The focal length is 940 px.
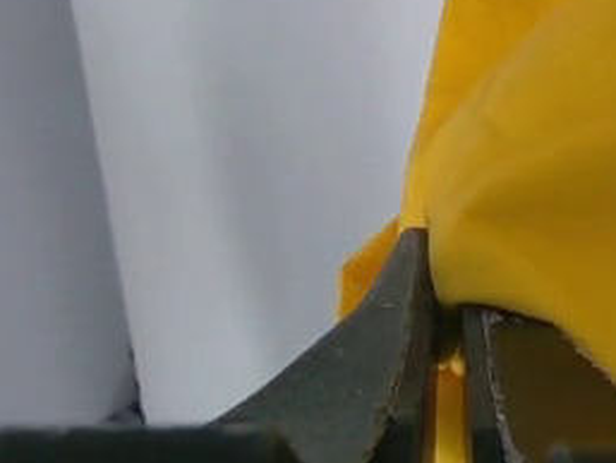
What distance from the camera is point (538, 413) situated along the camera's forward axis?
0.249ft

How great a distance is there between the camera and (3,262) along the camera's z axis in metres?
0.706

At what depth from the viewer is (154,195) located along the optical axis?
59.4 centimetres

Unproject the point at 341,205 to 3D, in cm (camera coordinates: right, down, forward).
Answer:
(1.7, -1.3, 45.1)

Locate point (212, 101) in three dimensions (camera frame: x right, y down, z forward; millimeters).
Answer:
(-49, -68, 504)

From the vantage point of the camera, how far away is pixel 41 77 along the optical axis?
67.2cm

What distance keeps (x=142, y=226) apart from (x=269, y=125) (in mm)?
177

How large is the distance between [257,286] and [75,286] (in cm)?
25.4

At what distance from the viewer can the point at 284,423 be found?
7.7 cm

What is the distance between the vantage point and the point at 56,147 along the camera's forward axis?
0.697 meters

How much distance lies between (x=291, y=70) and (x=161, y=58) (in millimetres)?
112

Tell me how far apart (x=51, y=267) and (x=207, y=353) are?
0.174 metres

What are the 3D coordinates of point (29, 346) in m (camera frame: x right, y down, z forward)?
(-0.198, 0.081, 0.745)

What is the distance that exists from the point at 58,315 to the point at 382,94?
42.8 cm

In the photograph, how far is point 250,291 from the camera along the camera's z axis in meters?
0.547

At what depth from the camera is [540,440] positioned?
0.229 feet

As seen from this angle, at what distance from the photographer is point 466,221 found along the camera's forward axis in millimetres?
133
